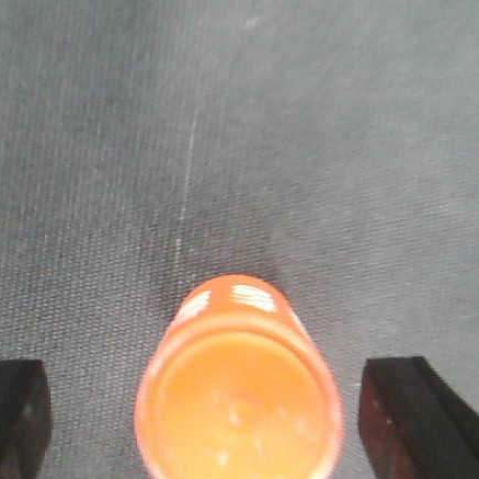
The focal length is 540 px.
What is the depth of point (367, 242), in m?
0.19
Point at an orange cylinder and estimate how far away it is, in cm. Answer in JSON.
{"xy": [239, 421], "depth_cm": 11.6}
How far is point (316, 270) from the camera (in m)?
0.19
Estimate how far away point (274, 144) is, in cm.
18.8
